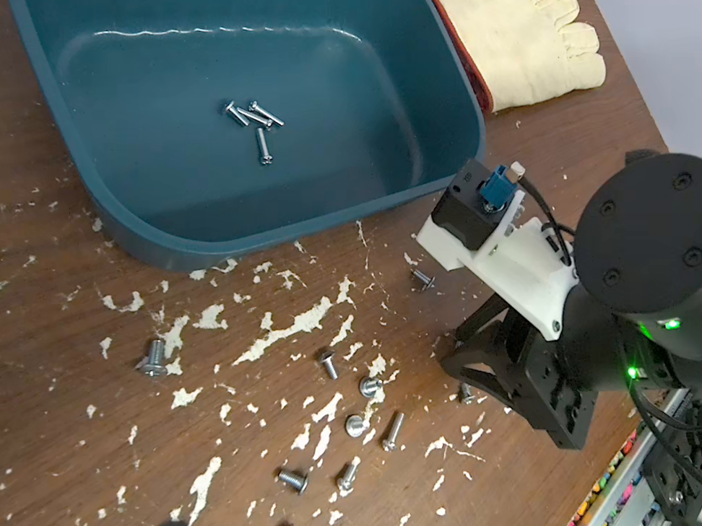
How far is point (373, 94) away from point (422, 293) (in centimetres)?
14.9

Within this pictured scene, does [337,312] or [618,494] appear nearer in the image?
[337,312]

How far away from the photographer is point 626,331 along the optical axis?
0.202m

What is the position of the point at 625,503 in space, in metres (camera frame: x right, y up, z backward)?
(0.234, -0.192, -0.379)

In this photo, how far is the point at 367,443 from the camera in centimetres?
29.6

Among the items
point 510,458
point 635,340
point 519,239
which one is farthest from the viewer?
point 510,458

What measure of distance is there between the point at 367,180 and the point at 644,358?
0.700 feet

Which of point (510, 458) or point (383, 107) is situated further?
point (383, 107)

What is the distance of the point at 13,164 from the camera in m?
0.262

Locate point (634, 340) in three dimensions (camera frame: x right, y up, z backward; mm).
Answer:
(127, -32, -200)

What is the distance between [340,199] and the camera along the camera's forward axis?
33.5 cm

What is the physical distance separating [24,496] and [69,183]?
0.138m

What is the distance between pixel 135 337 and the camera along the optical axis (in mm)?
261

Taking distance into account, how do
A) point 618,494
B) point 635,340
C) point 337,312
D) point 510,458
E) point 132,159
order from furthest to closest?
point 618,494
point 510,458
point 337,312
point 132,159
point 635,340

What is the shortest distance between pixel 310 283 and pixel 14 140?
161 millimetres

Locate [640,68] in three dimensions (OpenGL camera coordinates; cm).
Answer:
(40.1, 25.3, -62.4)

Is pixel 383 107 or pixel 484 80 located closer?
pixel 383 107

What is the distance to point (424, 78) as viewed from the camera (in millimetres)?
356

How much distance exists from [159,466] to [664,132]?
70.5 cm

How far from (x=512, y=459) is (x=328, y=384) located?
0.500 ft

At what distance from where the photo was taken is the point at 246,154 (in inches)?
12.43

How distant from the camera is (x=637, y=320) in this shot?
0.138 m

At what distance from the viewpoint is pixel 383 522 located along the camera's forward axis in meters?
0.287
